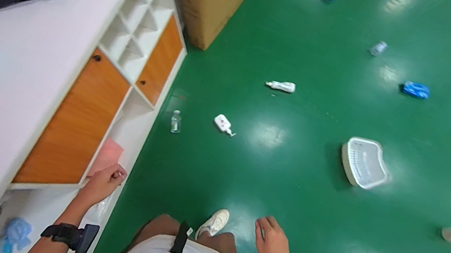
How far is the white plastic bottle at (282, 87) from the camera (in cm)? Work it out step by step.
Endpoints: (265, 82), (295, 89)
Physical size ≈ 25.8 cm
Apparent size = √((295 - 265)² + (89 - 82)²) = 31 px
Focal length ≈ 200 px
Distance = focal length · physical size / apparent size = 200 · 25.8 / 31 = 166.5 cm
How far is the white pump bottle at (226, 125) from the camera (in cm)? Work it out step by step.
Endpoints: (217, 115), (232, 136)
Physical size ≈ 20.3 cm
Apparent size = √((232 - 217)² + (136 - 115)²) = 26 px
Distance = focal length · physical size / apparent size = 200 · 20.3 / 26 = 156.2 cm
